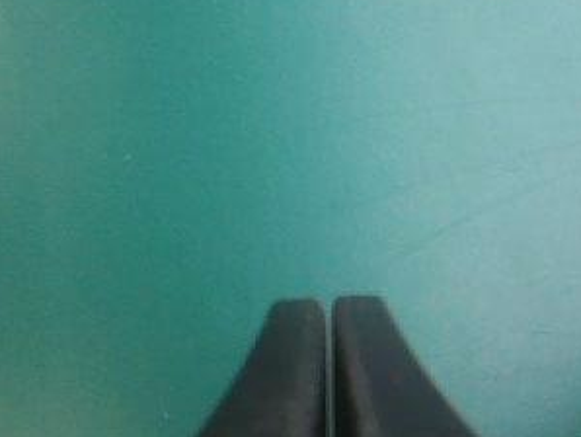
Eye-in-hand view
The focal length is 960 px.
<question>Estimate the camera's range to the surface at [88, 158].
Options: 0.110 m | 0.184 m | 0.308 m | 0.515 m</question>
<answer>0.308 m</answer>
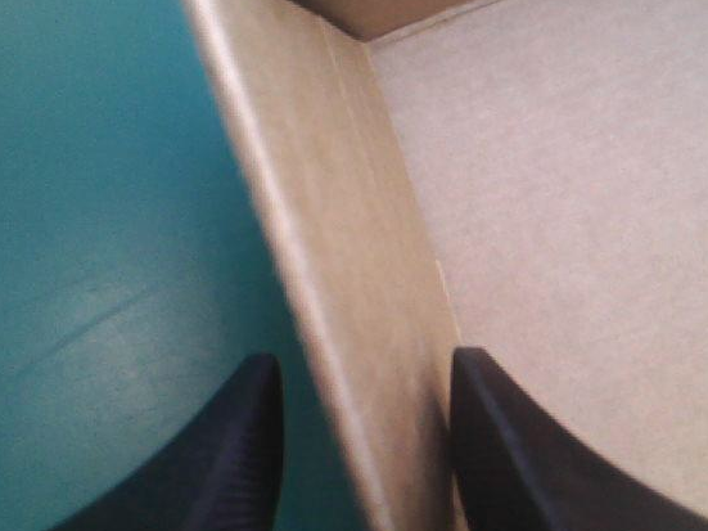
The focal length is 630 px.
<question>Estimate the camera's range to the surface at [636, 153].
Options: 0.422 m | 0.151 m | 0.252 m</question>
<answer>0.151 m</answer>
